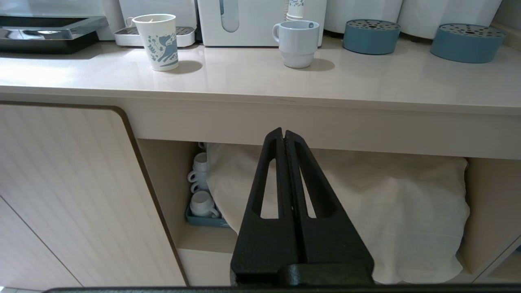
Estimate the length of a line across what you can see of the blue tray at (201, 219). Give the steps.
Actual size ~ 11.8 cm
Edges: (185, 213), (221, 227)
Apparent size = sqrt((221 - 185)**2 + (227 - 213)**2) = 39 px
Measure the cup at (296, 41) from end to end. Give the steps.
Actual size ~ 9.6 cm
Edges: (296, 20), (296, 67)
Apparent size = 67 - 20 = 47 px
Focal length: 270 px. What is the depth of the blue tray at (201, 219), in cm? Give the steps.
Distance from the camera = focal length * actual size / apparent size = 270 * 11.8 / 39 = 81.7 cm
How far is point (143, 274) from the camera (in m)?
0.853
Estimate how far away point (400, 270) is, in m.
0.705
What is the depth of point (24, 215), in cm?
71.6
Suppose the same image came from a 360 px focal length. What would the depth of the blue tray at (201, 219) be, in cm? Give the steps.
Distance from the camera = focal length * actual size / apparent size = 360 * 11.8 / 39 = 108.9 cm
